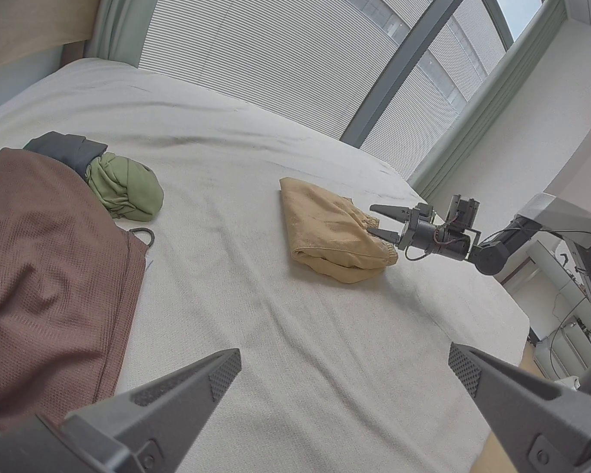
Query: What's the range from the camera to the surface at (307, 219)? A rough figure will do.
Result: I'd estimate 0.39 m.
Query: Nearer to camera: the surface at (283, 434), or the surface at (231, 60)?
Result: The surface at (283, 434) is nearer the lens.
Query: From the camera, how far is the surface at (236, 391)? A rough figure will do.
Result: The depth is 0.20 m.
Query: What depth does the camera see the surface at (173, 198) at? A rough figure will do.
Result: Roughly 0.35 m from the viewpoint.
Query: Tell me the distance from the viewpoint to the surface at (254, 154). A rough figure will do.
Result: Maybe 0.59 m.
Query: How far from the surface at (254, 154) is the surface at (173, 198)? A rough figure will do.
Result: Around 0.30 m.
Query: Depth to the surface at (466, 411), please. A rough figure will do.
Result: It's 0.25 m away.
